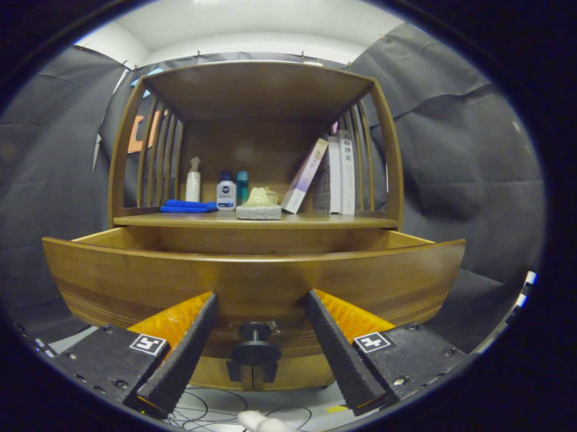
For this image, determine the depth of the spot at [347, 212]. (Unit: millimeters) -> The spot at [347, 212] sits about 474 mm away.
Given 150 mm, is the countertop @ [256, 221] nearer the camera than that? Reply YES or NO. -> NO
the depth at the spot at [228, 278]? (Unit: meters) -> About 0.131 m from the camera.
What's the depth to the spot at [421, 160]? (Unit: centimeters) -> Depth: 70.8 cm.
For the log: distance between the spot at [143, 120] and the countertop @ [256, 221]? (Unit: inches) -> Looks like 42.3 in.
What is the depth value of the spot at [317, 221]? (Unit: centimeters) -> Somewhere near 29.9 cm.
